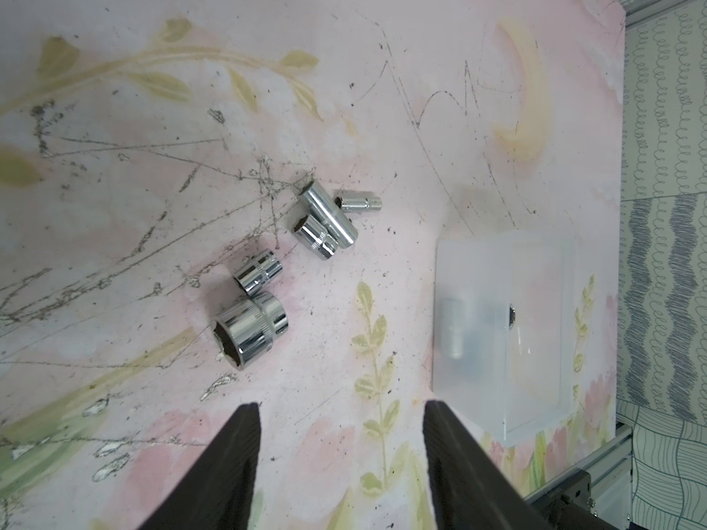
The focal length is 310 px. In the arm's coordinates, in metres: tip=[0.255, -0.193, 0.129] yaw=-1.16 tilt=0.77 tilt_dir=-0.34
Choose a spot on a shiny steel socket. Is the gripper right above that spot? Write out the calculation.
Shiny steel socket: at (252, 323)
Going straight down, the gripper lands at: (255, 357)
Gap right in the picture ≈ 0.000 m
Gap up in the picture ≈ 0.017 m
Picture right, in the arm's axes = (cos(yaw), sin(yaw)) = (cos(-1.16), sin(-1.16)) = (0.399, -0.917)
Picture up, in the arm's axes = (-sin(yaw), cos(yaw)) = (0.917, 0.399)
Move = gap right * picture right + gap up * picture up = 0.000 * (0.399, -0.917) + 0.017 * (0.917, 0.399) = (0.016, 0.007) m
New position = tip + move = (0.255, -0.193) + (0.016, 0.007) = (0.271, -0.186) m
Length of the move = sqrt(0.016^2 + 0.007^2) = 0.017 m
Lined up (within 0.02 m)? 0.017 < 0.02, so yes
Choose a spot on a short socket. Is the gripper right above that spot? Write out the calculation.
Short socket: at (312, 232)
Going straight down, the gripper lands at: (255, 357)
Gap right in the picture ≈ 0.040 m
Gap up in the picture ≈ 0.064 m
Picture right, in the arm's axes = (cos(yaw), sin(yaw)) = (cos(-1.16), sin(-1.16)) = (0.399, -0.917)
Picture up, in the arm's axes = (-sin(yaw), cos(yaw)) = (0.917, 0.399)
Move = gap right * picture right + gap up * picture up = 0.040 * (0.399, -0.917) + 0.064 * (0.917, 0.399) = (0.075, -0.011) m
New position = tip + move = (0.255, -0.193) + (0.075, -0.011) = (0.330, -0.204) m
Length of the move = sqrt(0.075^2 + (-0.011)^2) = 0.076 m
Lined up (within 0.02 m)? 0.076 >= 0.02, so no
